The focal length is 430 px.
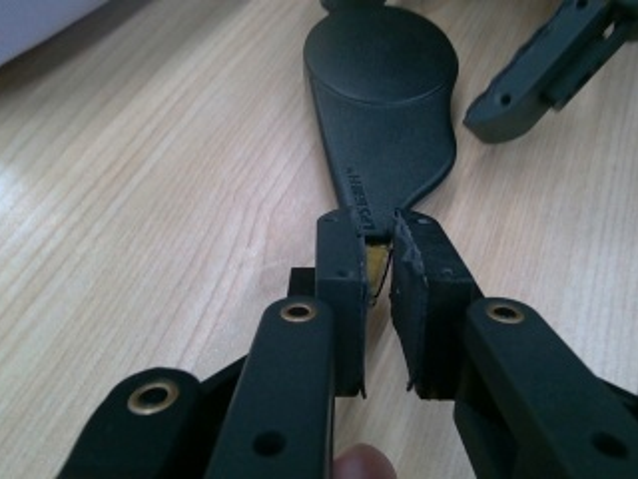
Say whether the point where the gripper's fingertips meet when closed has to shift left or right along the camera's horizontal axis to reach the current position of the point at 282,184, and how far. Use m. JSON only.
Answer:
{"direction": "left", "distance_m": 0.024}

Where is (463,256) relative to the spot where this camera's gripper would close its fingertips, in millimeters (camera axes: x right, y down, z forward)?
(28, 3, 9)

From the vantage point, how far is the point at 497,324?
0.065 meters

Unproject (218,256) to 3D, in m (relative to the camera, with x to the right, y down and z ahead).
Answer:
(-0.028, 0.005, 0.121)

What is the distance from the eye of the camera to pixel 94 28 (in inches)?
6.47

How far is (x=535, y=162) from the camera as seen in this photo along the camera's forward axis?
0.135m

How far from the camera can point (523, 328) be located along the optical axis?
2.51 inches

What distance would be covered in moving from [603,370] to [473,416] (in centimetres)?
6.0

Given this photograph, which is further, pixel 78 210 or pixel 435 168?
pixel 78 210

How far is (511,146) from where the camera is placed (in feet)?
0.453

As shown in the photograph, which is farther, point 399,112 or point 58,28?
point 58,28

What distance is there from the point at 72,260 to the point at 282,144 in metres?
0.069

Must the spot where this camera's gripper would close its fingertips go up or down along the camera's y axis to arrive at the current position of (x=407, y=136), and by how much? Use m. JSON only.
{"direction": "up", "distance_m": 0.028}

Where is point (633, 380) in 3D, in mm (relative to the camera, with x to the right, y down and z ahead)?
(78, 35, 105)

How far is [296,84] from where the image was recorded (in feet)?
0.494

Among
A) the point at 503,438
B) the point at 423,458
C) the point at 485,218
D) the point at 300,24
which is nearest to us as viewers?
the point at 503,438

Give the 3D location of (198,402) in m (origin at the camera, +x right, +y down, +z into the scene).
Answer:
(-0.016, 0.022, 0.059)

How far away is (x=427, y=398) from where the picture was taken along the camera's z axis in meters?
0.078

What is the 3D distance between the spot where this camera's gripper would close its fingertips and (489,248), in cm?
3.7

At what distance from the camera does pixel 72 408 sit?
0.103 m

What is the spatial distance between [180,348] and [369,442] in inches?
2.02

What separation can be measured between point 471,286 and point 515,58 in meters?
0.073

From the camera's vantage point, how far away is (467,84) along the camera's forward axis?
151 millimetres

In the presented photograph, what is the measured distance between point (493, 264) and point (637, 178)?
0.059 m

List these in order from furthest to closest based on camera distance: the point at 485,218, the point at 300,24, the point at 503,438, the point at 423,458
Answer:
the point at 300,24 → the point at 485,218 → the point at 423,458 → the point at 503,438

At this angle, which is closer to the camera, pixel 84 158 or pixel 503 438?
pixel 503 438
